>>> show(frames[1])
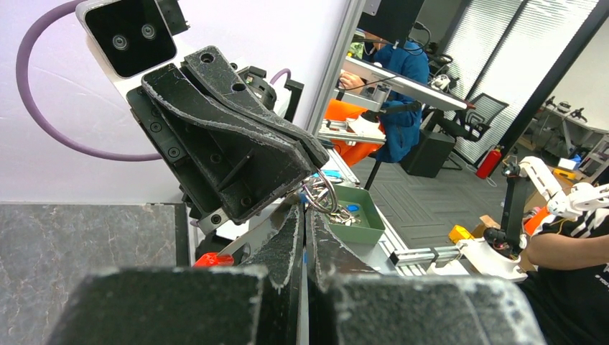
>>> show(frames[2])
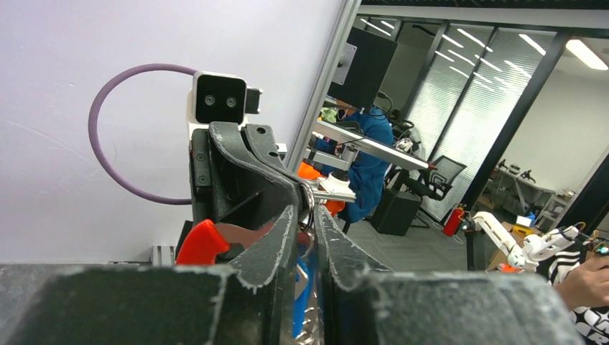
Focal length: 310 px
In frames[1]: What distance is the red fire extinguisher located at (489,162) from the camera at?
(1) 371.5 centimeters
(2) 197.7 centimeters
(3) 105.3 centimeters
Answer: 1
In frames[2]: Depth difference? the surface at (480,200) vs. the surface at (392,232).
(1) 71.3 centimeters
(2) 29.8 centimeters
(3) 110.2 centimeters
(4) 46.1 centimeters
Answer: 3
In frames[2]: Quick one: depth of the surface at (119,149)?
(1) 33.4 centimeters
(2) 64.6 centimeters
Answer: 2
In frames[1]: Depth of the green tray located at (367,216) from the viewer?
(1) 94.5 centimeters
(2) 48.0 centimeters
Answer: 1
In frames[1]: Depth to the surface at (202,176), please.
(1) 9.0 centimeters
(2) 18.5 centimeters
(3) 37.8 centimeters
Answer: 2
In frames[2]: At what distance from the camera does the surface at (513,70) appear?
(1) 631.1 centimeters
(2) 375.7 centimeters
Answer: 2
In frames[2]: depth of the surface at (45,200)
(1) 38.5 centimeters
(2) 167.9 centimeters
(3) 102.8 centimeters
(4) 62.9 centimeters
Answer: 4
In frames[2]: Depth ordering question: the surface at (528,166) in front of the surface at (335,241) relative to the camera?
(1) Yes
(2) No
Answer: 2
